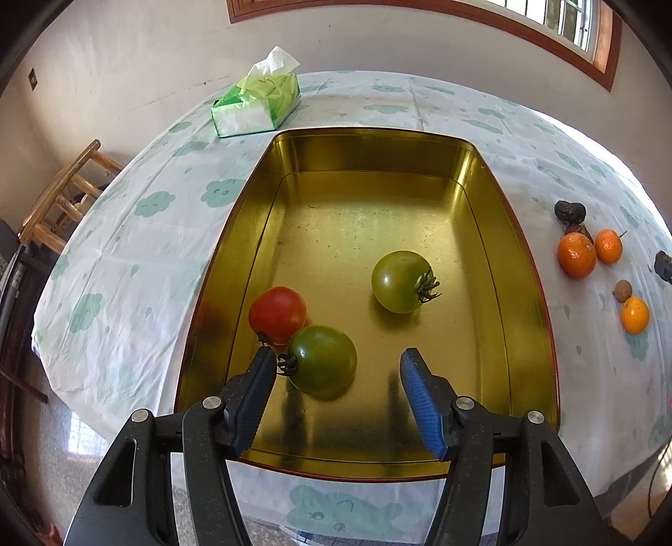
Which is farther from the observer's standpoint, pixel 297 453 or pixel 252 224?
pixel 252 224

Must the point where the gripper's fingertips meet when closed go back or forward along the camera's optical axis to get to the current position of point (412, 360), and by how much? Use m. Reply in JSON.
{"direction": "back", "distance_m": 0.028}

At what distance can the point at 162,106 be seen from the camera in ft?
2.669

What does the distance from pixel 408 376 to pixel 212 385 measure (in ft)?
0.330

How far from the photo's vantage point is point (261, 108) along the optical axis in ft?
0.876

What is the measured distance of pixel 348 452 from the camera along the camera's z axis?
0.117 m

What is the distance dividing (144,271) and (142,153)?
0.320 metres

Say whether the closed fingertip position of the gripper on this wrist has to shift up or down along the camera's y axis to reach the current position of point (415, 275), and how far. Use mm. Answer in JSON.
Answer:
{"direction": "up", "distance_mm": 40}

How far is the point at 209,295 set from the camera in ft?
0.399

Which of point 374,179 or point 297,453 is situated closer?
point 297,453

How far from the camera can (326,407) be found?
13.1cm

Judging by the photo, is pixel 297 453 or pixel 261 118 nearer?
pixel 297 453

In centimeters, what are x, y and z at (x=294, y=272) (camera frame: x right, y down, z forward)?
(-2.9, -0.8, 17.6)

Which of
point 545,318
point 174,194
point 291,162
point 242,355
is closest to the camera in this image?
point 545,318

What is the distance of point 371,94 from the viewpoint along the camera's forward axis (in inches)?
14.22

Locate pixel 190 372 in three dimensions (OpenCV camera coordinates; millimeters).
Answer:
(-68, 41, 100)

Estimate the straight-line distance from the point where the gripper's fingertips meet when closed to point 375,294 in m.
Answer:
0.041

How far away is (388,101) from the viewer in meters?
0.340

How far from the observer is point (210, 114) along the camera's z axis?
14.68 inches

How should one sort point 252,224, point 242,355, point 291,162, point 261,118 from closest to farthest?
1. point 242,355
2. point 252,224
3. point 291,162
4. point 261,118

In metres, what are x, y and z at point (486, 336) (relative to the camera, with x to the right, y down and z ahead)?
(0.097, 0.034, 0.145)

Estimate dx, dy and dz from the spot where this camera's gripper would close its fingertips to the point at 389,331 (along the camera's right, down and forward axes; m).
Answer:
(0.031, -0.006, 0.021)

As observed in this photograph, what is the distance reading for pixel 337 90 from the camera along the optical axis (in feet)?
1.240

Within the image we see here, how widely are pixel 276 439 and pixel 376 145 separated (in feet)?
0.759

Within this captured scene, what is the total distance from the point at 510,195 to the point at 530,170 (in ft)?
0.305

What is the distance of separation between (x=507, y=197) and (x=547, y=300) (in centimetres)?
11.8

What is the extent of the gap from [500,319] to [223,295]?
0.582ft
